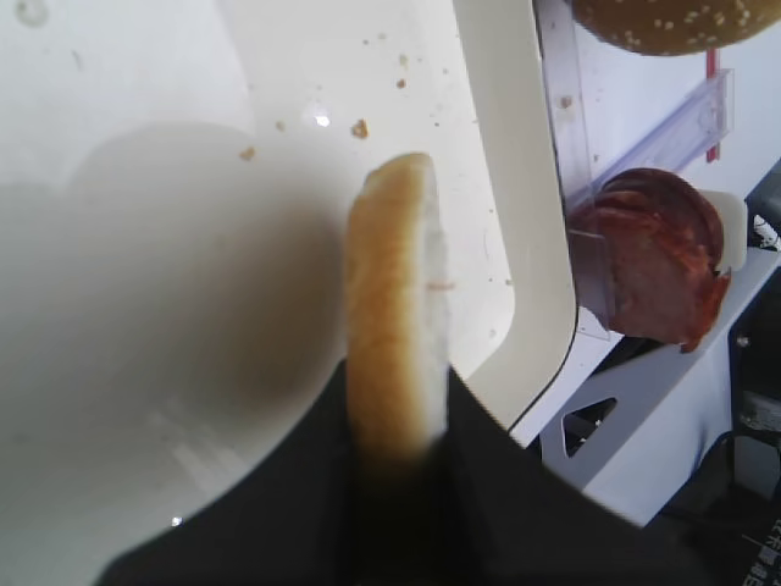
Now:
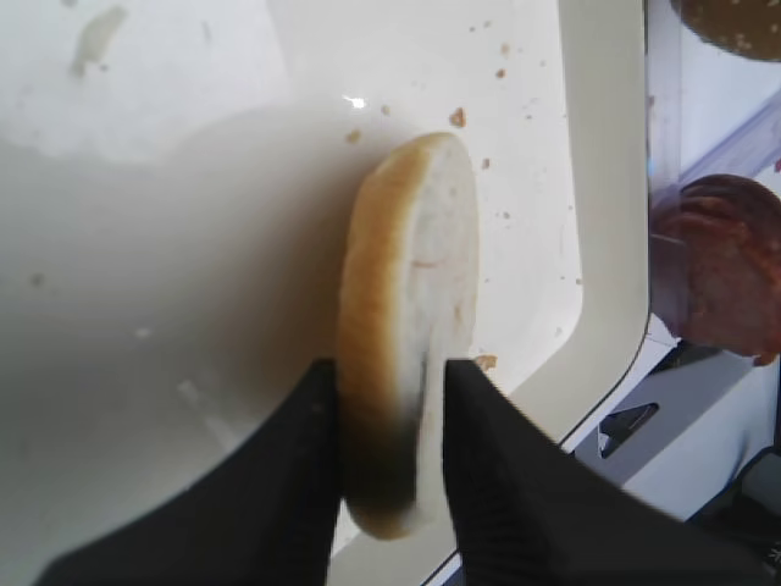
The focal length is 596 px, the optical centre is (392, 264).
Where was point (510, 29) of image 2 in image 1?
[406, 40]
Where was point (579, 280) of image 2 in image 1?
[508, 281]
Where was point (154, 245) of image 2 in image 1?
[39, 273]
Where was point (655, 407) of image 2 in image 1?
[614, 401]
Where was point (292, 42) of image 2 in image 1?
[171, 63]
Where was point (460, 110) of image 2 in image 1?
[362, 122]
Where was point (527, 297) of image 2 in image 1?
[455, 300]
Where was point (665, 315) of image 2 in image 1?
[596, 310]
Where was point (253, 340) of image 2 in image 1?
[158, 361]
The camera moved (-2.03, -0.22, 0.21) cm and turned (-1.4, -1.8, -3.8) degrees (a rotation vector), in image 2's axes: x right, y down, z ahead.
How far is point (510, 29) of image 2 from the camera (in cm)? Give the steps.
Same point in image 1: (406, 40)
Lens distortion: small
With the camera's turn undone = (406, 40) rotated by (1.4, 1.8, 3.8) degrees = (440, 25)
Parallax in x = 440 − 510 = -70 px
Pixels from centre = 440 − 392 = 48 px
Depth = (focal length × move right − pixels from centre × move ahead) / parallax = (596 × (-2.03) − 48 × 0.21) / (-70) = (-1209.88 − 10.08) / (-70) = -1219.96 / (-70) = 17.4 cm
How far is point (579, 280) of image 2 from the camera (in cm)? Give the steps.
Same point in image 1: (508, 281)
Lens distortion: small
With the camera's turn undone = (508, 281) rotated by (1.4, 1.8, 3.8) degrees = (527, 275)
Parallax in x = 527 − 579 = -52 px
Pixels from centre = 527 − 392 = 135 px
Depth = (focal length × move right − pixels from centre × move ahead) / parallax = (596 × (-2.03) − 135 × 0.21) / (-52) = (-1209.88 − 28.35) / (-52) = -1238.23 / (-52) = 23.8 cm
